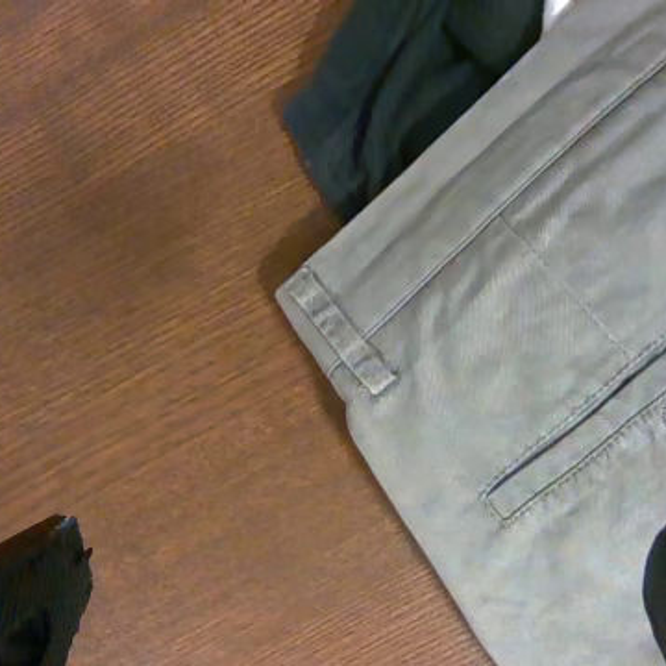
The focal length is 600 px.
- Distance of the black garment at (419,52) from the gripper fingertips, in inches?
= 7.5
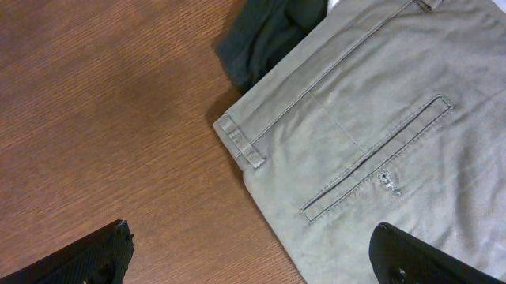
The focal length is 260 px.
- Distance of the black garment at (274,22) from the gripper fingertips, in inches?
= 7.5
